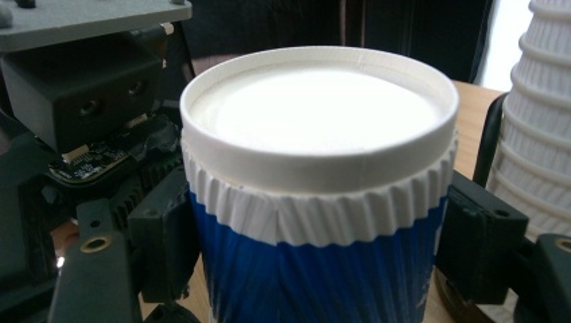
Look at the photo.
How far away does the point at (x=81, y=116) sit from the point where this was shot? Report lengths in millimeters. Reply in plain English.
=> In camera coordinates, the point at (x=81, y=116) has a depth of 91mm.
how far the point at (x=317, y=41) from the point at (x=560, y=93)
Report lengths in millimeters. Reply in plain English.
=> The real-world distance between the point at (x=317, y=41) and the point at (x=560, y=93) is approximately 1314mm.
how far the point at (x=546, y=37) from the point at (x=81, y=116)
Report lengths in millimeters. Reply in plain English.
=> The vector from the point at (x=546, y=37) to the point at (x=81, y=116) has a length of 169mm.
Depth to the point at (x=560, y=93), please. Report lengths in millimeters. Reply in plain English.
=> Seen from the camera, the point at (x=560, y=93) lies at a depth of 109mm.
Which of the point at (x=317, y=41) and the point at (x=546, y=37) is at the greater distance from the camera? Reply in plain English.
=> Comparing the point at (x=546, y=37) and the point at (x=317, y=41), the more distant object is the point at (x=317, y=41).
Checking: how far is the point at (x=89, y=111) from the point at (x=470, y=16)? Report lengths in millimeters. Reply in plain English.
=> The distance of the point at (x=89, y=111) from the point at (x=470, y=16) is about 1490mm.
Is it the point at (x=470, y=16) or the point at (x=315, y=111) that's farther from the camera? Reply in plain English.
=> Comparing the point at (x=315, y=111) and the point at (x=470, y=16), the more distant object is the point at (x=470, y=16).
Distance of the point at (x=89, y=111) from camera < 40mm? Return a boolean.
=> false
